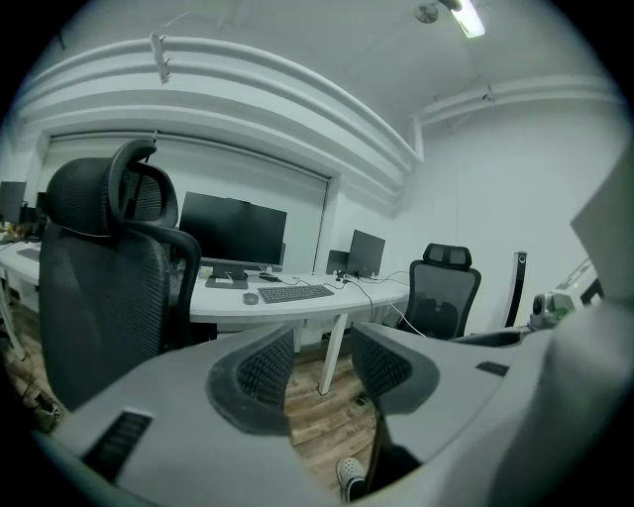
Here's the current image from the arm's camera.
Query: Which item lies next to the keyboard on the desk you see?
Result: A computer mouse
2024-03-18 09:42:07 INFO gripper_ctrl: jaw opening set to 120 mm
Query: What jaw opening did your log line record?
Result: 120 mm
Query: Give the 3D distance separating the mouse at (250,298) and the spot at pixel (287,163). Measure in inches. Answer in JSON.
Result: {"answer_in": 50}
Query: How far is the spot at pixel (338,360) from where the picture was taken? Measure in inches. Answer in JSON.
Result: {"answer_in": 47}
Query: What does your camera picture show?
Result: It shows a fisheye view of an office with white desks, computer monitors and black mesh chairs, with gripper jaws in the foreground.
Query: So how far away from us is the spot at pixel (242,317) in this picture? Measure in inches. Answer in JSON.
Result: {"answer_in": 19}
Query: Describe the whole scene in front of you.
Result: You are looking at an office with white walls, white pipes running along the walls and a wood-look floor. White desks hold black monitors and a keyboard, and black mesh office chairs with headrests stand nearby. Two grey gripper jaws with dark textured pads fill the lower part of the wide, round-edged view.
